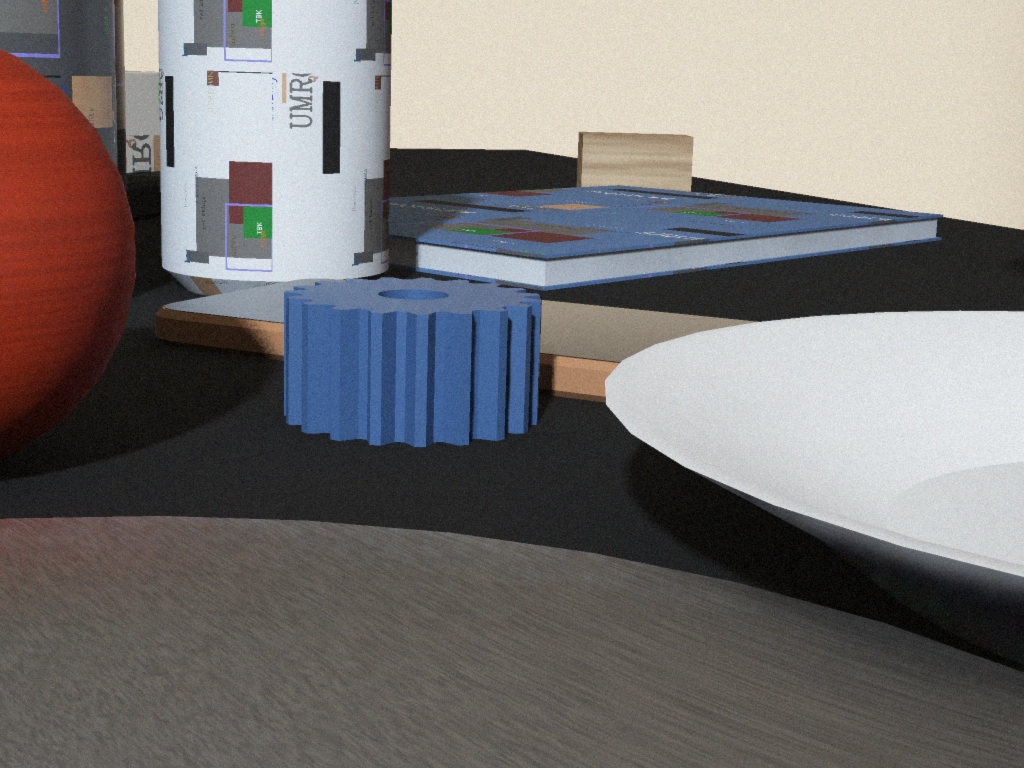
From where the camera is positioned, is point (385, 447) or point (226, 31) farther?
point (226, 31)

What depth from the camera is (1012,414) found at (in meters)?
0.257

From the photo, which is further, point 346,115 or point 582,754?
point 346,115

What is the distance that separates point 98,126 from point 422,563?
0.848ft

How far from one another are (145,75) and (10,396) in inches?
26.79

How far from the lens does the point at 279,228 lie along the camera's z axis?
406 millimetres

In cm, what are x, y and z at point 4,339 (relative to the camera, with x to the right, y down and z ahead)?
(-6.8, -0.6, 20.6)

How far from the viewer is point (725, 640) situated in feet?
0.454

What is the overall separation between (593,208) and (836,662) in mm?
483

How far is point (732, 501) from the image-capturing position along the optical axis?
0.232 meters

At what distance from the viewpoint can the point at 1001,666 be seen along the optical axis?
0.130m

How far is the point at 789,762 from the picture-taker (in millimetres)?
120

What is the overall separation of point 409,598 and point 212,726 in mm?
24

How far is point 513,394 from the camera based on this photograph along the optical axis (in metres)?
0.270

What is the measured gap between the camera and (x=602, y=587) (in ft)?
0.490

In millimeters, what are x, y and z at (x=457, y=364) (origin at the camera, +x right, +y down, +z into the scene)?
(-9, -3, 259)

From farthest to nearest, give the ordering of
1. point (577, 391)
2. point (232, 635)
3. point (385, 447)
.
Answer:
point (577, 391)
point (385, 447)
point (232, 635)
